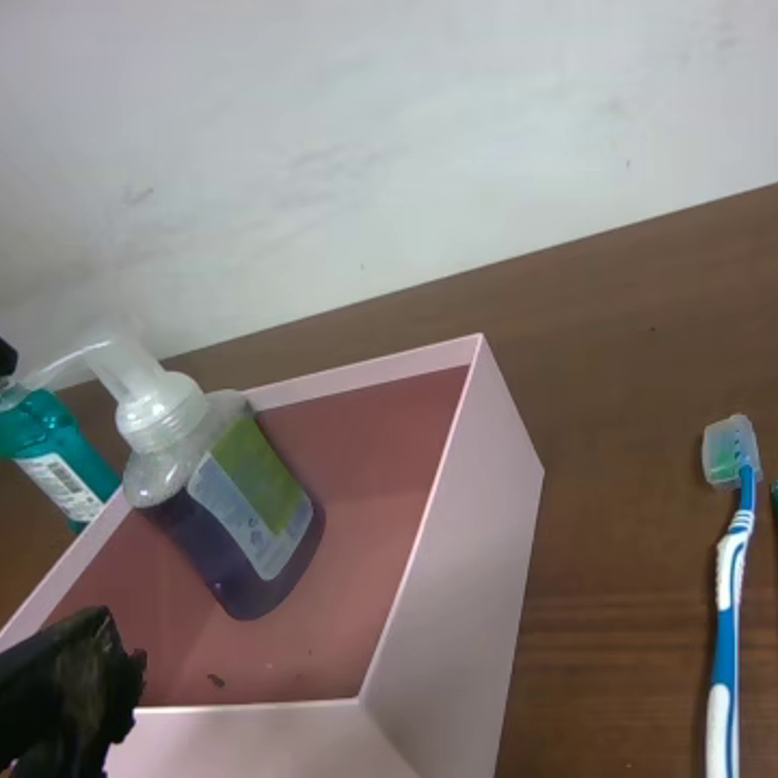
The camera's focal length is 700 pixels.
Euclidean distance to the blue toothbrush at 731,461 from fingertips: 25.8 cm
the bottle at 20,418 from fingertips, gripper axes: left by 26.5 cm, down by 11.9 cm, forward by 29.8 cm
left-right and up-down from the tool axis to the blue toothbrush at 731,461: right by 12.3 cm, down by 9.3 cm
